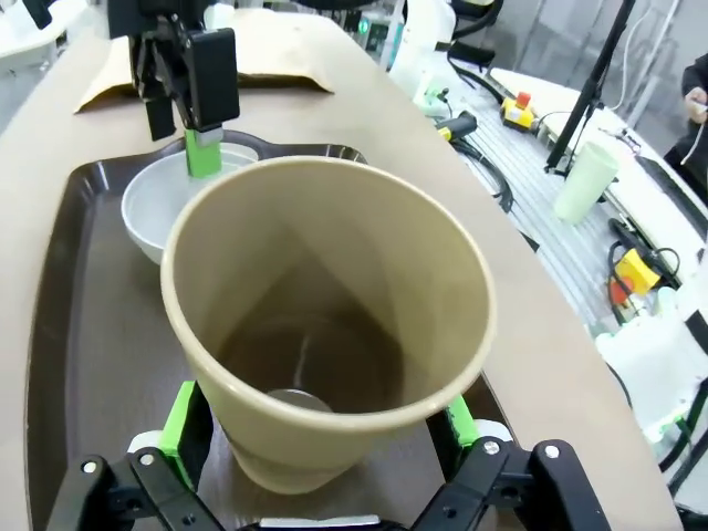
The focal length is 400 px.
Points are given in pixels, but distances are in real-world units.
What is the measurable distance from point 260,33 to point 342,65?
0.588 ft

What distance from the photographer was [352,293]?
14.1 cm

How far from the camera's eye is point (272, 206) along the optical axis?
0.116 metres

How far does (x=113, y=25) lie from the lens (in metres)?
0.181

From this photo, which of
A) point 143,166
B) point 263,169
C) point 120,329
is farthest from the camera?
point 143,166

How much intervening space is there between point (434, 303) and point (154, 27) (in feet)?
0.783

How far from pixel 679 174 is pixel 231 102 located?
58.20 inches

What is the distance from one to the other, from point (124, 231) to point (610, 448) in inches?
17.32

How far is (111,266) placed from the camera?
0.276 m

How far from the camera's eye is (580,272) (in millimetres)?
623

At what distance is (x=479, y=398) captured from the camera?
0.242 m

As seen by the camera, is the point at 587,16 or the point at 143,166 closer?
the point at 143,166

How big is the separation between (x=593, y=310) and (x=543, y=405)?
15.16 inches

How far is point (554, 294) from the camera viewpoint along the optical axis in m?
0.358

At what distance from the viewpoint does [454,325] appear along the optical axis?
102 millimetres

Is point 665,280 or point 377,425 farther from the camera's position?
point 665,280

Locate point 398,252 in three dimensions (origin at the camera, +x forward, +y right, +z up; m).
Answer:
(0.121, 0.016, 0.007)

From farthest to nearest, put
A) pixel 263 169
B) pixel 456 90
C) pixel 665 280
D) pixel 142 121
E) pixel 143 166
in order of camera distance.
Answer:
pixel 456 90 > pixel 665 280 > pixel 142 121 > pixel 143 166 > pixel 263 169

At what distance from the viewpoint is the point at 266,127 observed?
0.446m

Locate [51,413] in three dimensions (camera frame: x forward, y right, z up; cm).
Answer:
(18.8, -17.9, -8.4)

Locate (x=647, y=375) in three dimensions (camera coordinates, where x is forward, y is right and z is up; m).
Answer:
(0.375, 0.362, -0.121)

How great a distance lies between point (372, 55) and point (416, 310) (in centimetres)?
337.6

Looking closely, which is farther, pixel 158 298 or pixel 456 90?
pixel 456 90
